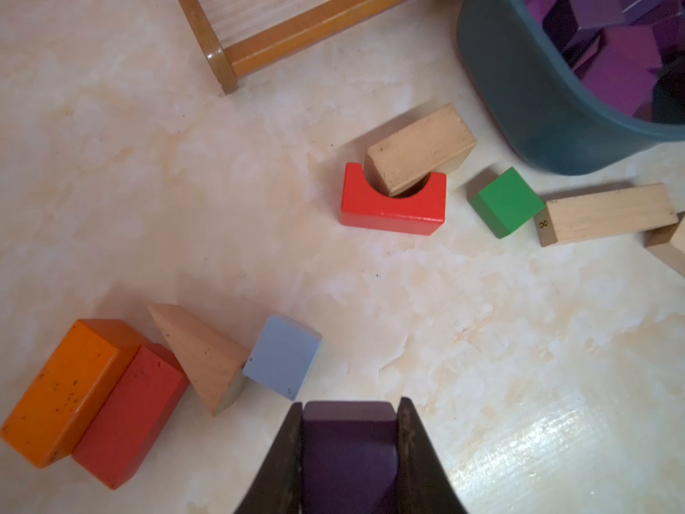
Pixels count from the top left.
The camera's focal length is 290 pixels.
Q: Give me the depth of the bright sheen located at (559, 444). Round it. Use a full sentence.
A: The distance between the lens and the bright sheen located at (559, 444) is 6 in.
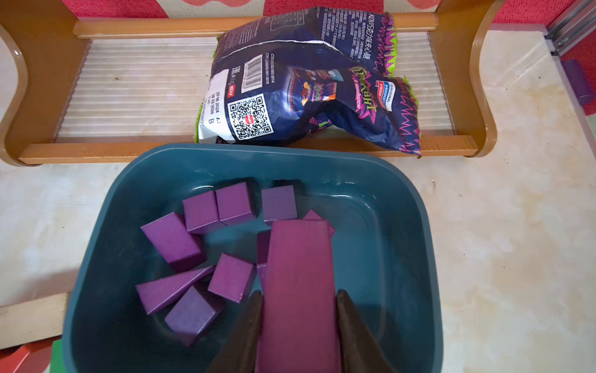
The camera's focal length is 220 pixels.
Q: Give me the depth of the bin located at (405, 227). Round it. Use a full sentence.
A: The distance between the lens and the bin located at (405, 227) is 7 in.
